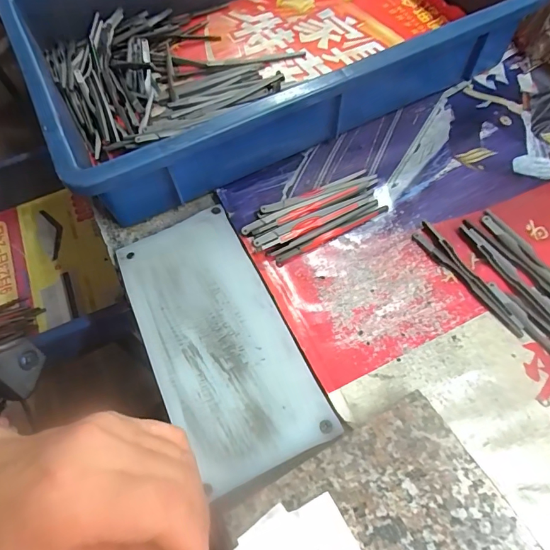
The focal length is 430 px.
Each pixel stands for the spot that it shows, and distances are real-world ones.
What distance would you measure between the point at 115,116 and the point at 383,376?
1.102 feet

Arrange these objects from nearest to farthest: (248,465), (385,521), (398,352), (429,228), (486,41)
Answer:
(385,521) < (248,465) < (398,352) < (429,228) < (486,41)

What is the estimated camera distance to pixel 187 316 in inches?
11.98

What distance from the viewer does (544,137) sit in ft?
1.240

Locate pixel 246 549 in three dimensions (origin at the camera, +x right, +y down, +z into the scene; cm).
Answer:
(-1.4, 13.8, 21.5)

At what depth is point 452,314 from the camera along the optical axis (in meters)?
0.302

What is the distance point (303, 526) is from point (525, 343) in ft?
0.623

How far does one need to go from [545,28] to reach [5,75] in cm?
180.4

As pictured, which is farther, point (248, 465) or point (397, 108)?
point (397, 108)

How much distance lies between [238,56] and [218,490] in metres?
0.411

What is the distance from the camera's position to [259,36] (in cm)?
47.1

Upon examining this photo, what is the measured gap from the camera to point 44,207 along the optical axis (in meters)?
0.610

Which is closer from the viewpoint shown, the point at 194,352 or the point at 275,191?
the point at 194,352

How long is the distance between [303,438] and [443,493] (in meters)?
0.082

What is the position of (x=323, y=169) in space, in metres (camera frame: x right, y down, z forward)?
(0.042, -0.092, 0.372)

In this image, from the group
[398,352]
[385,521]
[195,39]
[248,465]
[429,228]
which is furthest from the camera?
[195,39]

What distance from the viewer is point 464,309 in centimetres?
30.3

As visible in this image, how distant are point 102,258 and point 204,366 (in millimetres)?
338

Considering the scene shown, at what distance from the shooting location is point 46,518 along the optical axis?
6.08 inches

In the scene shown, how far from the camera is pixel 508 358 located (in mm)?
285

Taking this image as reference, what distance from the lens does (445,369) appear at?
0.282 m

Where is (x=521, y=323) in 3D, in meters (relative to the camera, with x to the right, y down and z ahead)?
(0.170, 0.034, 0.294)
